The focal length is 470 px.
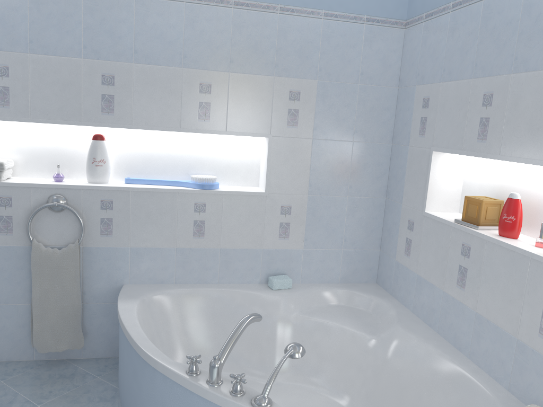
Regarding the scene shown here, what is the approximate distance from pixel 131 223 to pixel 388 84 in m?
1.69

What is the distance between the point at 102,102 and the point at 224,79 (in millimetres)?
657

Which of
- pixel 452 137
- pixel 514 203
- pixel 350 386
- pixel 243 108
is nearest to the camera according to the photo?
pixel 514 203

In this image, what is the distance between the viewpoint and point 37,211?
2.46 m

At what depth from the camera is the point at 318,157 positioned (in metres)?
2.77

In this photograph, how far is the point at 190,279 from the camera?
275 cm

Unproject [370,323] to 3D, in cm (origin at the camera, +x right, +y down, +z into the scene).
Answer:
(54, 66, 259)

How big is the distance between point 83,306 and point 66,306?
11 centimetres

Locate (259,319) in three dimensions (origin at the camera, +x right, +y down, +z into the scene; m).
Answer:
(-0.05, 0.47, 1.91)

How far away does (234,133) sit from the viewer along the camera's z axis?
2.64 m

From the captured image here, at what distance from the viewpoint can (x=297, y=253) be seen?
9.37 feet

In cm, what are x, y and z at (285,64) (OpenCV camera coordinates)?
(8, -78, 263)

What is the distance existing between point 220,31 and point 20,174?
1.37 meters

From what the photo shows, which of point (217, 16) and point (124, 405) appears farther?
point (217, 16)

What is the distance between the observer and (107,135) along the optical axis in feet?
8.83

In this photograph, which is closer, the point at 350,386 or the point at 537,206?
the point at 537,206

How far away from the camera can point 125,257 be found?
2.65 m

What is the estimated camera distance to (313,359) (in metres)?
2.56

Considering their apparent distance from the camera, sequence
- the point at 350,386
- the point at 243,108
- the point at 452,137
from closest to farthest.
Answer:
the point at 452,137 < the point at 350,386 < the point at 243,108

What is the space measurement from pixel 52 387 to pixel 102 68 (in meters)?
1.66

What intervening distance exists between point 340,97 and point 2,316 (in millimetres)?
2243

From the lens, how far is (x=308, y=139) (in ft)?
8.99

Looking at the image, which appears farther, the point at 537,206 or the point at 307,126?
the point at 307,126
